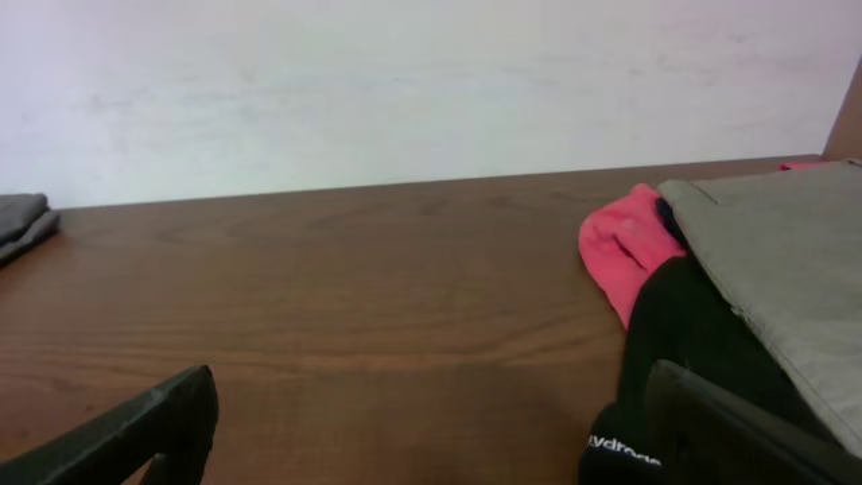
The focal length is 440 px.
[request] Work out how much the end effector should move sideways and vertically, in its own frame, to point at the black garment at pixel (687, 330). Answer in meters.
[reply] right by 0.185 m, down by 0.116 m
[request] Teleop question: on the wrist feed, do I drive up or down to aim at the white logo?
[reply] down
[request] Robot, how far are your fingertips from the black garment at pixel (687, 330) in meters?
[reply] roughly 0.287 m
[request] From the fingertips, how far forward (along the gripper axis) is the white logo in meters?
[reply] roughly 0.110 m
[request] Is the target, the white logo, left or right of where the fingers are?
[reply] right
